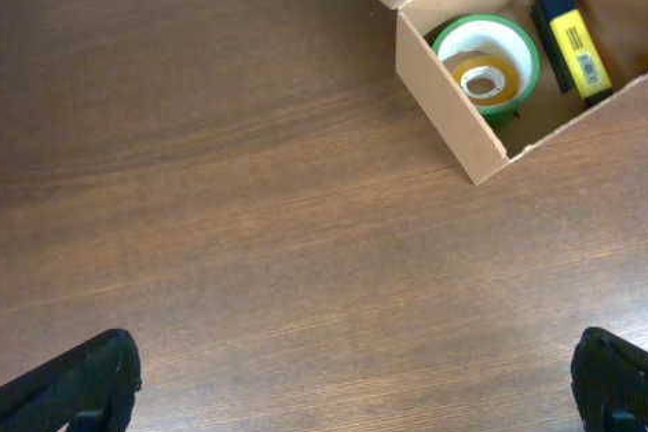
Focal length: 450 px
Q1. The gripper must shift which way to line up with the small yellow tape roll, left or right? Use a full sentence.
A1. The lateral correction needed for the small yellow tape roll is to the right.

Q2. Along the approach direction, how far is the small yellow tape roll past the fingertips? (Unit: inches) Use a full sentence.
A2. The approach depth from the fingertips to the small yellow tape roll is about 13.5 inches.

